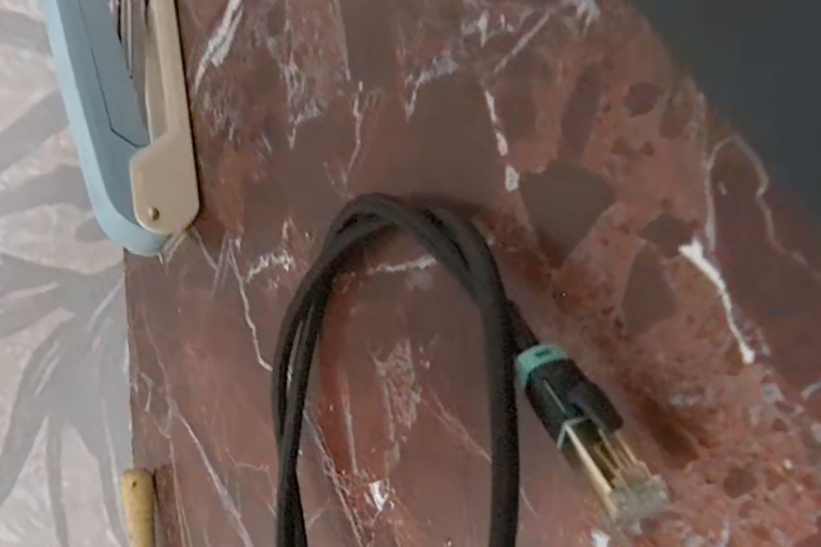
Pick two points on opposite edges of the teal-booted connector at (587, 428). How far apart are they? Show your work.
Physical span ≈ 4.3 cm
Edge pixels: (532, 346), (647, 518)
Span in pixels = √((647 − 532)² + (518 − 346)²) = 207 px
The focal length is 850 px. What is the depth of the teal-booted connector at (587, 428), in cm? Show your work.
Distance = focal length × physical span / span in pixels = 850 × 4.3 / 207 = 17.7 cm
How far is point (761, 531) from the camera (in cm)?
16.3
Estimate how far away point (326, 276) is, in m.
0.309
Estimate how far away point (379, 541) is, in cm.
30.0
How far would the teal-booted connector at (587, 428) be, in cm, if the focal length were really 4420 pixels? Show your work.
Distance = focal length × physical span / span in pixels = 4420 × 4.3 / 207 = 91.8 cm
